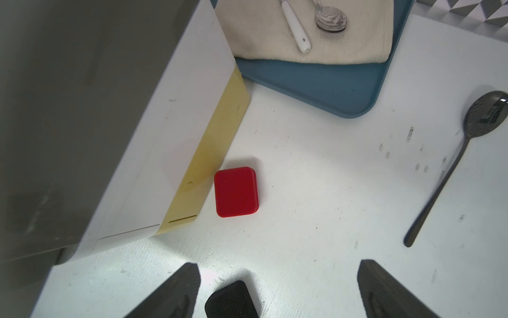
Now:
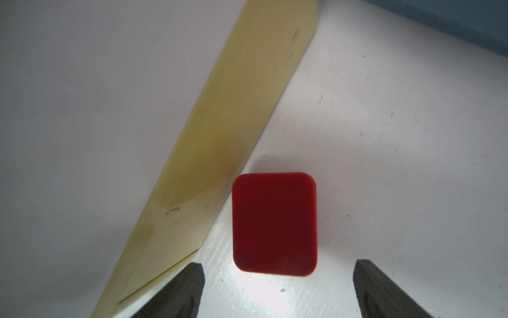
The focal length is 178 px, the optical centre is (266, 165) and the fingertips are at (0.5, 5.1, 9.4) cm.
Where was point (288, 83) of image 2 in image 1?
[239, 125]
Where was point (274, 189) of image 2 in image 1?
[232, 173]
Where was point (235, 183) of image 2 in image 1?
[215, 175]
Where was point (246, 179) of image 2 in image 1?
[221, 172]
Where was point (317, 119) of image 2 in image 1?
[254, 141]
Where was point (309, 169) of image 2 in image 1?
[251, 165]
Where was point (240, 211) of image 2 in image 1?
[217, 186]
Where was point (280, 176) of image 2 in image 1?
[234, 167]
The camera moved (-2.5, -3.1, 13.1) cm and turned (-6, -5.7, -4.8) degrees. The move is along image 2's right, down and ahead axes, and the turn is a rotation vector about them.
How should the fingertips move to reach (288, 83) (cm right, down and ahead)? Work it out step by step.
Match in image 1: (239, 125)
Lens distortion: small
Without the rotation = (239, 125) rotated by (6, 5.7, 4.8) degrees = (261, 104)
Parallax in x = 261 - 288 = -27 px
Pixels from centre = 261 - 266 = -5 px
Depth = (focal length * move right - pixels from centre * move ahead) / parallax = (178 * (-2.5) - (-5) * 13.1) / (-27) = (-445 - (-65.5)) / (-27) = -379.5 / (-27) = 14.1 cm
Right of the camera ~ 1.8 cm
Down from the camera ~ -6.1 cm
From the fingertips = (right, down, depth) - fingertips = (1.8, -6.1, 14.1) - (0.5, 5.1, 9.4) = (1.3, -11.2, 4.7) cm
Would the fingertips close on that exact spot? no
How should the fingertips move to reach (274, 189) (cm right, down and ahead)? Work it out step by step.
Match in image 1: (232, 173)
Lens distortion: small
Without the rotation = (232, 173) rotated by (6, 5.7, 4.8) degrees = (250, 152)
Parallax in y = 152 - 189 = -37 px
Pixels from centre = 152 - 165 = -13 px
Depth = (focal length * move down - pixels from centre * move ahead) / parallax = (178 * (-3.1) - (-13) * 13.1) / (-37) = (-551.8 - (-170.3)) / (-37) = -381.5 / (-37) = 10.3 cm
Right of the camera = (x - centre x) * depth / focal length = (274 - 266) * 10.3 / 178 = 0.5 cm
Down from the camera = (y - centre y) * depth / focal length = (189 - 165) * 10.3 / 178 = 1.4 cm
From the fingertips = (right, down, depth) - fingertips = (0.5, 1.4, 10.3) - (0.5, 5.1, 9.4) = (0.0, -3.7, 0.9) cm
Would the fingertips close on that exact spot? no
